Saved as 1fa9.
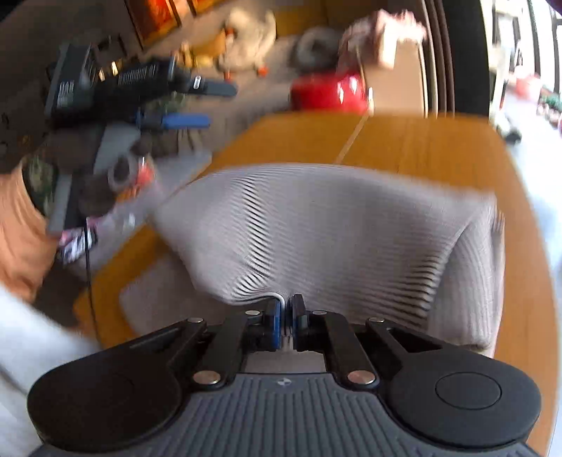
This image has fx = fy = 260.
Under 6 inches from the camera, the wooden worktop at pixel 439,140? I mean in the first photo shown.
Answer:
no
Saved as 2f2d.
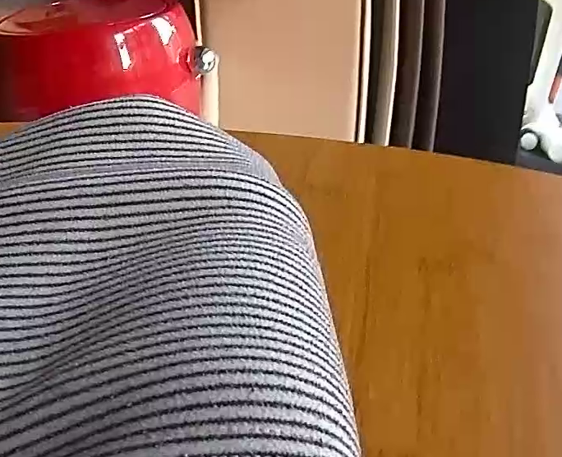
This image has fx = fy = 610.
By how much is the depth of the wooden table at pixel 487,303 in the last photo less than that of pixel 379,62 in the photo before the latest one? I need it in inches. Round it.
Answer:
17 inches
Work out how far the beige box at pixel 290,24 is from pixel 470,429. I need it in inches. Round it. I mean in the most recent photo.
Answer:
27 inches
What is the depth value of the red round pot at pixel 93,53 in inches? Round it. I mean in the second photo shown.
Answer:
23 inches
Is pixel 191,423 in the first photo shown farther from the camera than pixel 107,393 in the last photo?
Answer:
no
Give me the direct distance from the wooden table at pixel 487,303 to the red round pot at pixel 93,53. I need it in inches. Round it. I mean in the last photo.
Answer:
19 inches
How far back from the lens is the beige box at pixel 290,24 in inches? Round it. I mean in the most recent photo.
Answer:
31 inches
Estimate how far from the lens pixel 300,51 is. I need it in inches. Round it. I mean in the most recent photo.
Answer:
32 inches
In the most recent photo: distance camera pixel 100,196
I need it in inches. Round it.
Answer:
7 inches
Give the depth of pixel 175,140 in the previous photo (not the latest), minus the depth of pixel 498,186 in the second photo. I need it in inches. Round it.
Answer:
45 inches
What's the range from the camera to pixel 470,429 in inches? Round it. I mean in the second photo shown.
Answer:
8 inches
